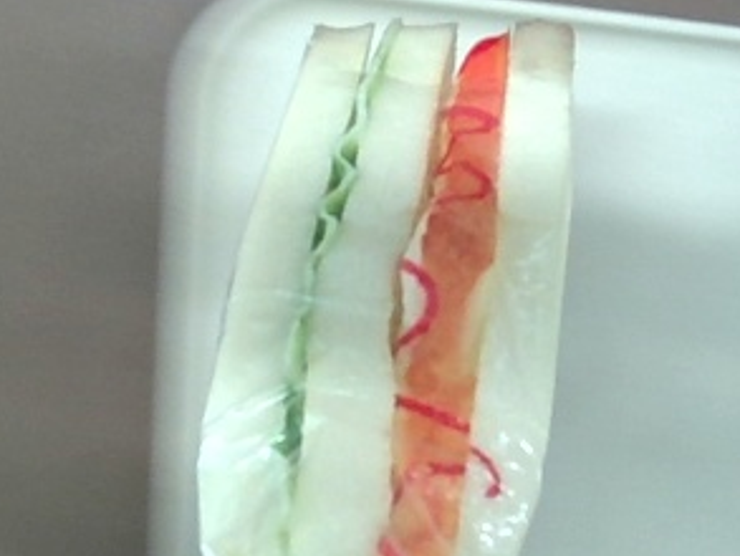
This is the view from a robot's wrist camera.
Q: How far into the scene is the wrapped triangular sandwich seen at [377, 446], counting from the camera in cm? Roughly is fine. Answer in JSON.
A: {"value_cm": 13}
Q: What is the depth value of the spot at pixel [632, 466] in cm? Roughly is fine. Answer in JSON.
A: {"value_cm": 28}
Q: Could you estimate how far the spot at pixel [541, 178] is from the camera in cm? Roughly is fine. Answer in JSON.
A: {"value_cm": 14}
